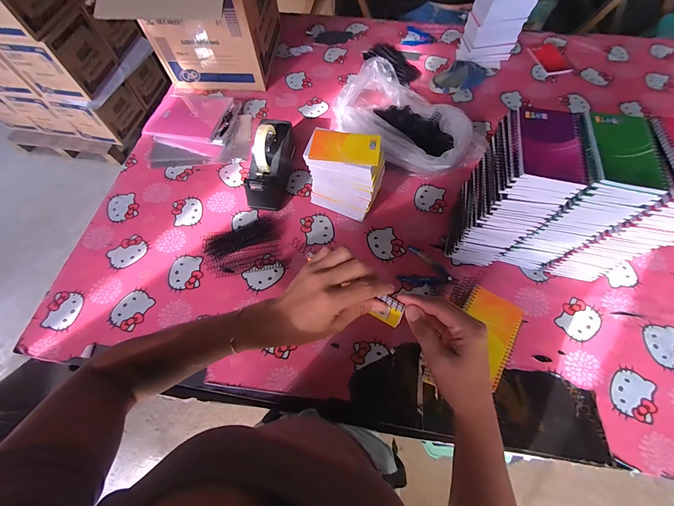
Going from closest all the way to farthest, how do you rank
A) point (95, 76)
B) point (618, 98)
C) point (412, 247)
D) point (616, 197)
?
point (616, 197), point (412, 247), point (618, 98), point (95, 76)

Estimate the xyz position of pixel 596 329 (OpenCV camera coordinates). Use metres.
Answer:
(0.502, 0.149, 0.577)

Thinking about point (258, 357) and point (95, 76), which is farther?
point (95, 76)

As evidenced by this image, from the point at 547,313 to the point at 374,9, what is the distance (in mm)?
2064

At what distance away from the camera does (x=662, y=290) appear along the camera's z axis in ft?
2.020

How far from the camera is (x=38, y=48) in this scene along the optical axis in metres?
1.437

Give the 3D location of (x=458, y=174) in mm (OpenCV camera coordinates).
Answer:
(299, -192, 734)

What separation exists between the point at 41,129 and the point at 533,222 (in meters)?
2.885

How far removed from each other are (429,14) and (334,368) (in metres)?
1.189

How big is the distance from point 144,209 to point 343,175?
1.674 ft

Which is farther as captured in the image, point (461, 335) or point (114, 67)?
point (114, 67)

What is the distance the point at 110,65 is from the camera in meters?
1.779

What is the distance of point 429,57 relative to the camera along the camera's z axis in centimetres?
95.9

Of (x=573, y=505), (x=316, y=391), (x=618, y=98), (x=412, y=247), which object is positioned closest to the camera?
(x=316, y=391)

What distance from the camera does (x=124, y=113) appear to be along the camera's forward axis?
6.337 feet

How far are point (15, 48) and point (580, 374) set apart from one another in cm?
252.0

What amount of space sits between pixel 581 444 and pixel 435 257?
1.295ft

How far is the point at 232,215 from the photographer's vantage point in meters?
0.712

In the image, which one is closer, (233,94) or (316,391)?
(316,391)

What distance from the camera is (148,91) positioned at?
2.095m

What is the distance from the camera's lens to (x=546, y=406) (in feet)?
1.725

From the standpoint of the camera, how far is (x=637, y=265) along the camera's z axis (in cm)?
63.8

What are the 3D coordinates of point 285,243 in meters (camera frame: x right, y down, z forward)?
(-0.116, -0.021, 0.673)
